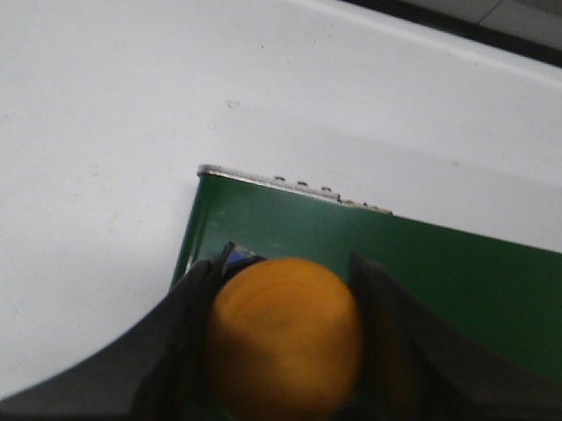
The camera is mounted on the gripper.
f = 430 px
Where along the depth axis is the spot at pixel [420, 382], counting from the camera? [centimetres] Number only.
7

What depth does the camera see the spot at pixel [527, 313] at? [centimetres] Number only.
25

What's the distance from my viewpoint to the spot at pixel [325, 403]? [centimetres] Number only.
10

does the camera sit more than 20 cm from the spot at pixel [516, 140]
yes

